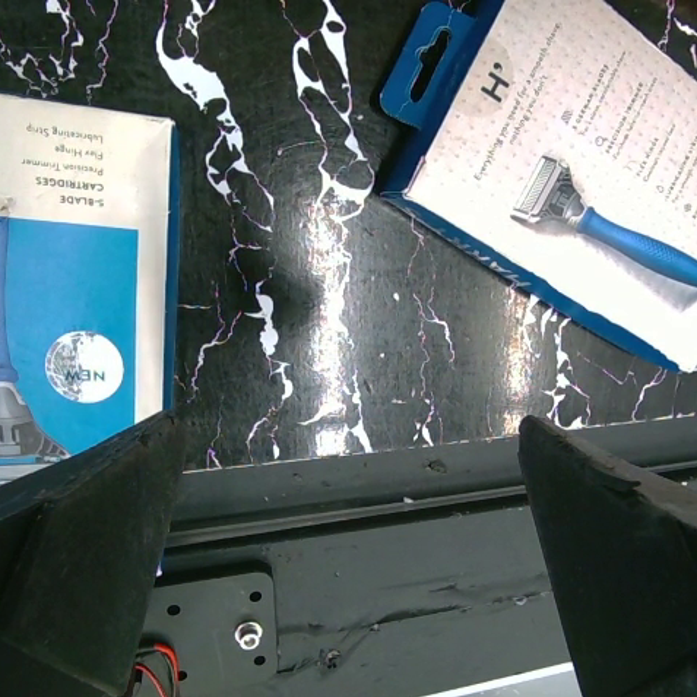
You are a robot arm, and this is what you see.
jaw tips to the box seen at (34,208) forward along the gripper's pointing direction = 3 inches
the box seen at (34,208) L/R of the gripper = left
